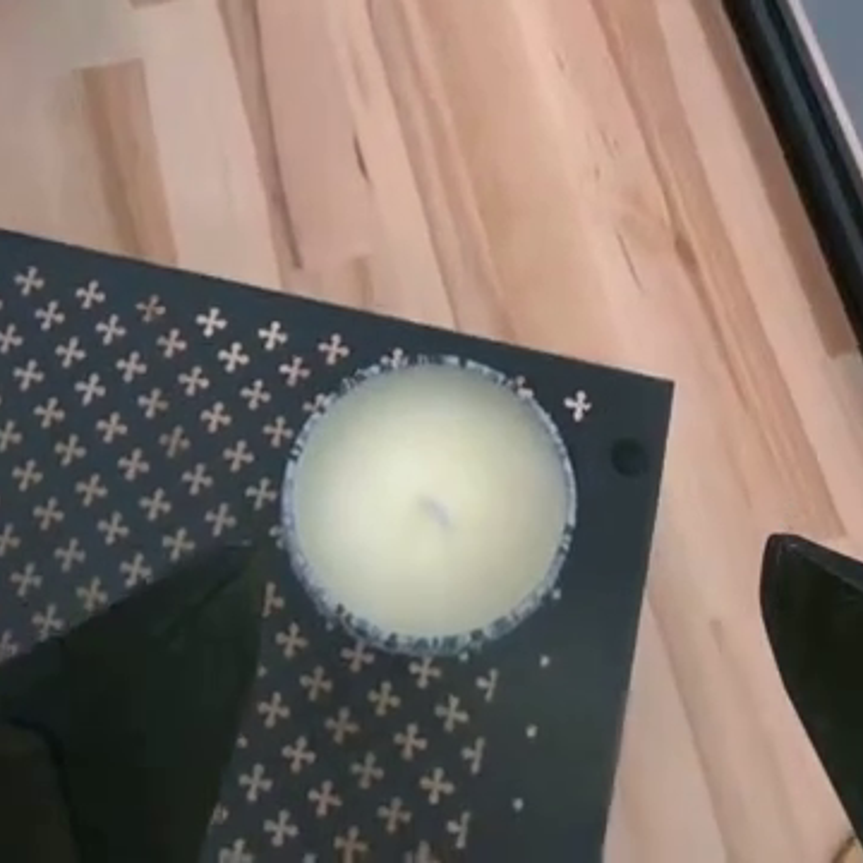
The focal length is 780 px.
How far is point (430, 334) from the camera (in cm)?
20.2
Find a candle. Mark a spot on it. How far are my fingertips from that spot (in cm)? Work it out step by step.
Where the fingertips would meet: pixel (521, 569), depth ≈ 10.9 cm
Candle: pixel (430, 487), depth ≈ 15.9 cm
Ahead = object depth - fingertip depth = 15.9 - 10.9 = 5.0 cm
Right of the fingertips ≈ -1.4 cm
Down from the fingertips ≈ -0.8 cm
Total distance = √(ahead² + right² + down²) = √(5.0² + (-1.4)² + (-0.8)²) = 5.3 cm
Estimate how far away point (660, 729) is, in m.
0.312
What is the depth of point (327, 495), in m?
0.156
